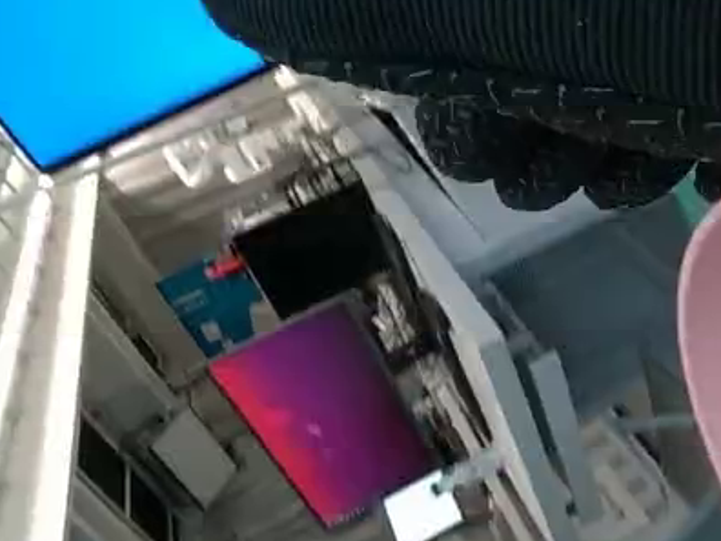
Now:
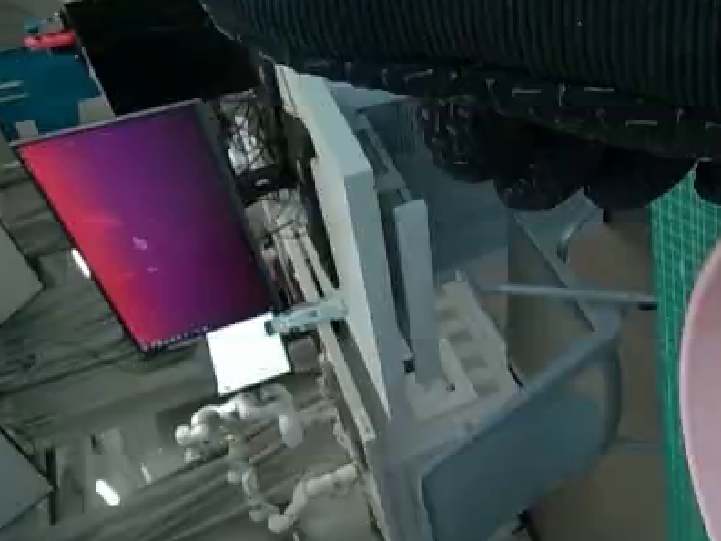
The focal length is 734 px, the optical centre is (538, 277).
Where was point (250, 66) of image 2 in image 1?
[384, 252]
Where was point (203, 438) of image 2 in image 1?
out of view
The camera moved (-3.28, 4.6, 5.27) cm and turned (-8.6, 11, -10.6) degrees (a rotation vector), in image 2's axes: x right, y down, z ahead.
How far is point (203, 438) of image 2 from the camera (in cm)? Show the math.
In image 1: out of view, so can't triangulate
Estimated depth ≈ 338.4 cm
